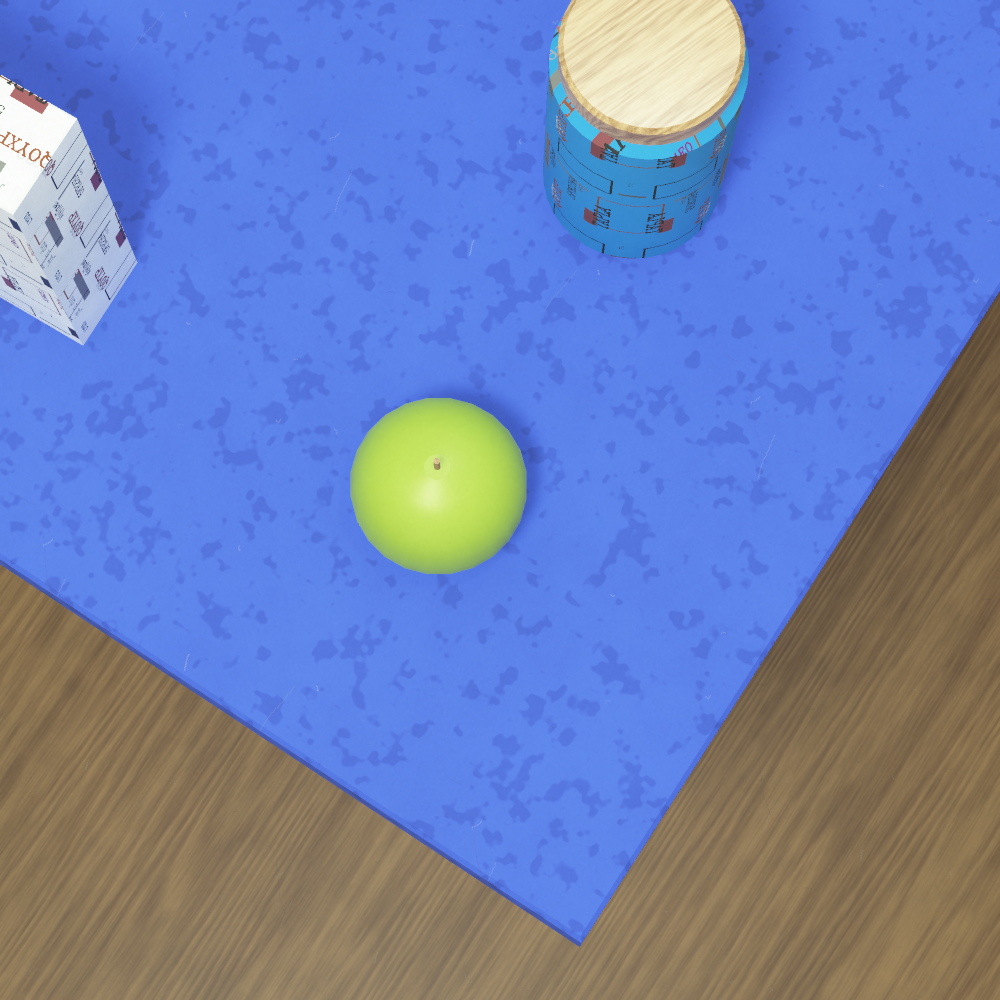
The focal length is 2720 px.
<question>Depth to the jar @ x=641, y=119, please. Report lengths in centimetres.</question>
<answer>99.9 cm.</answer>
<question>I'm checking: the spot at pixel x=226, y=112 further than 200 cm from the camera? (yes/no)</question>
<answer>No.</answer>
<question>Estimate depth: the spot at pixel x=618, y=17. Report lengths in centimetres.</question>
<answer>100.8 cm.</answer>
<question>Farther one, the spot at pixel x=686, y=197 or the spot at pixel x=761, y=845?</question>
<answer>The spot at pixel x=761, y=845.</answer>
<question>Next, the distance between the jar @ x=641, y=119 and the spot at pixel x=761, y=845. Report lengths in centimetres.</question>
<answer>106.4 cm.</answer>
